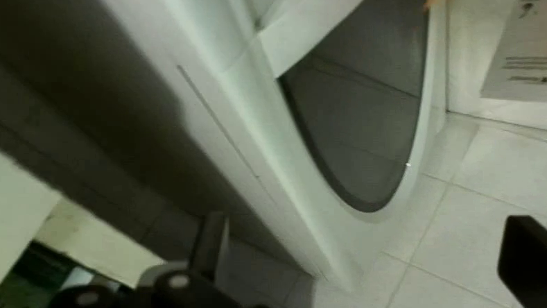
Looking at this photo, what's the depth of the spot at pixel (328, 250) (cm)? Depth: 42.7 cm.
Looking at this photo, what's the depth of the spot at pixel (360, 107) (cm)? Depth: 37.8 cm.
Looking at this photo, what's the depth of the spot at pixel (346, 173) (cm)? Depth: 39.7 cm.
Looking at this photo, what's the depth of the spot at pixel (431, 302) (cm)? Depth: 50.8 cm.
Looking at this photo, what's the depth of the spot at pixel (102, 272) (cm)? Depth: 24.7 cm.
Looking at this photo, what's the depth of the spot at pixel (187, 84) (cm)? Depth: 24.8 cm.
